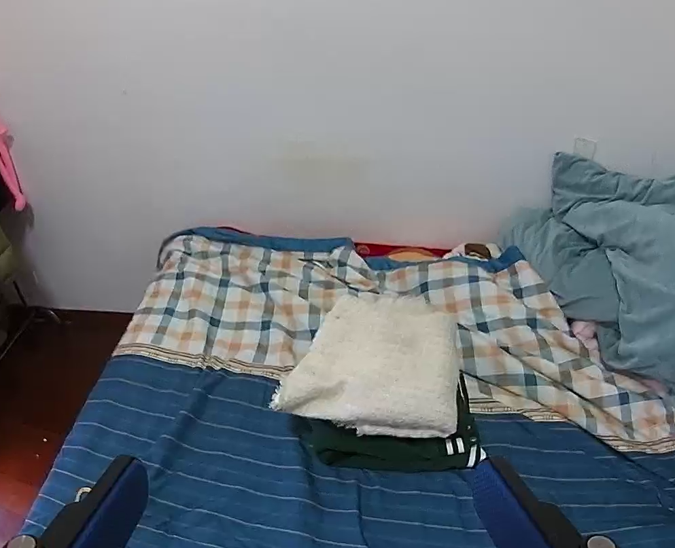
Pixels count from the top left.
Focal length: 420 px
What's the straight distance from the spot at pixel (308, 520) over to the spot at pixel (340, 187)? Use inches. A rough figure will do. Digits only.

36

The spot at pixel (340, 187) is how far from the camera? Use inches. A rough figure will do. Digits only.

48

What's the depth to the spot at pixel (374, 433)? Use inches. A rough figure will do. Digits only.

27

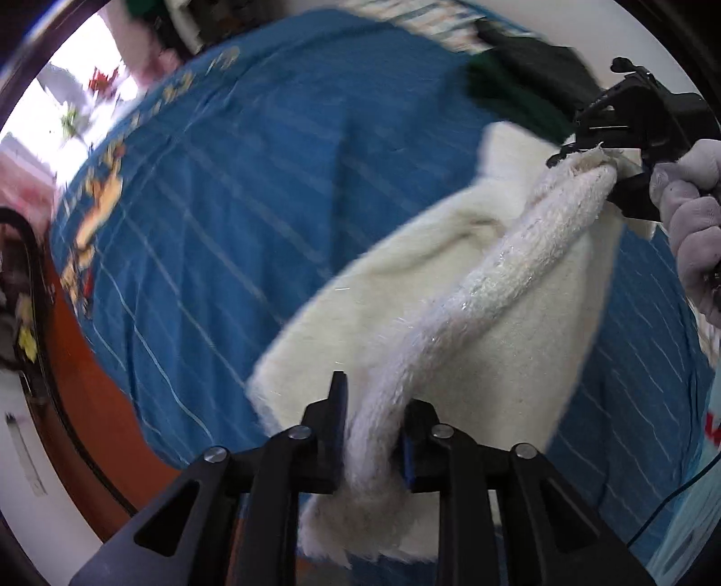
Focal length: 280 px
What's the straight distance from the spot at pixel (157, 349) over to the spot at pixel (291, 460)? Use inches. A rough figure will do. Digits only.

9

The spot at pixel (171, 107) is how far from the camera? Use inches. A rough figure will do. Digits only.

12

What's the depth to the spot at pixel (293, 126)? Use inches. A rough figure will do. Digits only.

11

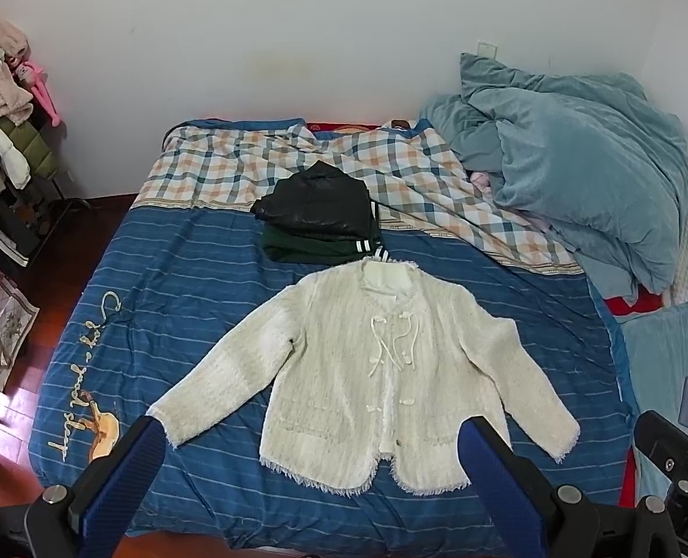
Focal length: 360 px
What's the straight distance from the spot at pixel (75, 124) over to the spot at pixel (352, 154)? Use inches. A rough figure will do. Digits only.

54

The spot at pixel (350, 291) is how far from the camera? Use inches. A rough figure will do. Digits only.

33

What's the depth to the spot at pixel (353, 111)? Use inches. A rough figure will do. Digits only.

52

